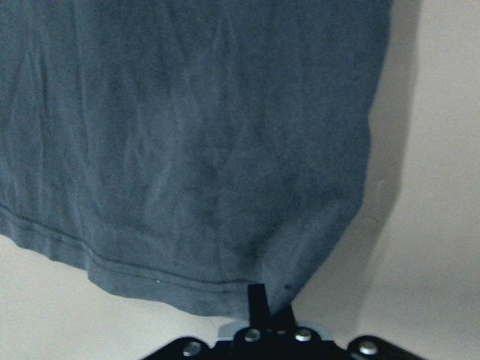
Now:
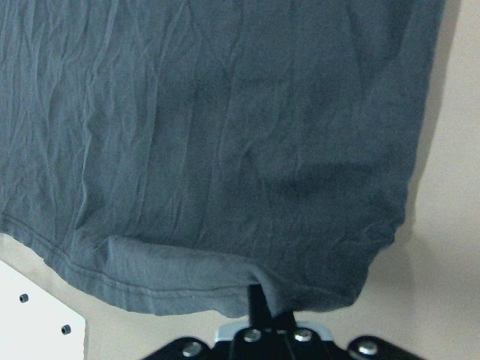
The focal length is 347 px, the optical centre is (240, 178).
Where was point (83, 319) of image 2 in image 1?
out of view
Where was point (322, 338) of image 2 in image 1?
on the gripper
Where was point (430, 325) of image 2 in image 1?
[442, 137]
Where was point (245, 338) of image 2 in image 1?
on the gripper
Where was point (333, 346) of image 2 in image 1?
on the gripper
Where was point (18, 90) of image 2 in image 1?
out of view
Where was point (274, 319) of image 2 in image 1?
on the gripper
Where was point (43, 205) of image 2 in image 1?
out of view
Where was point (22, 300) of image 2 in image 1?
out of view
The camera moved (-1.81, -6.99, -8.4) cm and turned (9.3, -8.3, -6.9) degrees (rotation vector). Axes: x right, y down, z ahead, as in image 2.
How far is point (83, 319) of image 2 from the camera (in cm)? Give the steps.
Match in image 1: out of view, so can't triangulate
Depth ≈ 40.4 cm
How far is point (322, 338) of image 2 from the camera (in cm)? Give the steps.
Match in image 1: it moves with the camera, so can't triangulate
Depth ≈ 10.9 cm
